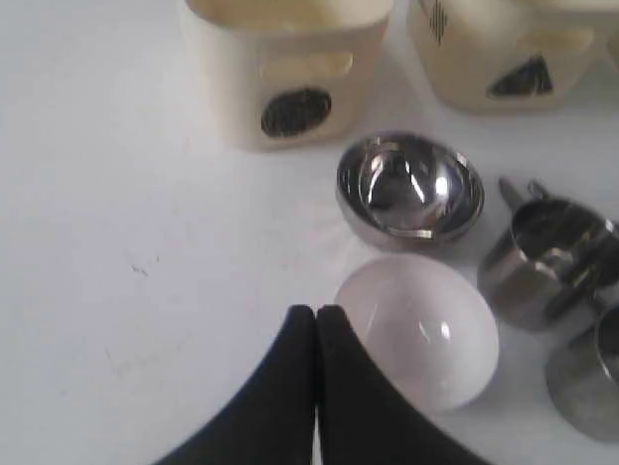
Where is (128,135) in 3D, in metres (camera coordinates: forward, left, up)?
(0.472, 0.175, 0.094)

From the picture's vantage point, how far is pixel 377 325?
0.374 metres

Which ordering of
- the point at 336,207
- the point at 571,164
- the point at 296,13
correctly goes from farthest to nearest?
1. the point at 296,13
2. the point at 571,164
3. the point at 336,207

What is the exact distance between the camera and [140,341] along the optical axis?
352 millimetres

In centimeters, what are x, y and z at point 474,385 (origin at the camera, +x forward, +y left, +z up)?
(35.5, -11.7, -10.8)

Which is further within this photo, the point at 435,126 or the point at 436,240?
the point at 435,126

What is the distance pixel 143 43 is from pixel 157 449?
44.9 centimetres

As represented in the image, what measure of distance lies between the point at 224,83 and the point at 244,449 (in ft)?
1.224

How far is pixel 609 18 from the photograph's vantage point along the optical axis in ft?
1.547

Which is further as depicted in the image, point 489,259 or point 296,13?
point 296,13

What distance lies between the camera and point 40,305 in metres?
0.361

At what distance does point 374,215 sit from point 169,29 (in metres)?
0.381

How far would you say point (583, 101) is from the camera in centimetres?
56.8

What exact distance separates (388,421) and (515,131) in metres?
0.515

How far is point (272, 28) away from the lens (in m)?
0.580

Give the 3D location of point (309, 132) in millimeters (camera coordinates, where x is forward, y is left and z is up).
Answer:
(477, 0, 98)

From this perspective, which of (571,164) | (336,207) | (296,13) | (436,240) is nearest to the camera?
(436,240)

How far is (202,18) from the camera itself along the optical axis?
0.352 m

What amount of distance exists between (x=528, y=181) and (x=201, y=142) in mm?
321

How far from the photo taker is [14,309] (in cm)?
35.7

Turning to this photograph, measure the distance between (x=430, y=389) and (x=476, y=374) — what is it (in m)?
0.038

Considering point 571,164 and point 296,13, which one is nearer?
point 571,164

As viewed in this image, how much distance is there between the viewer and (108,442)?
1.023 feet
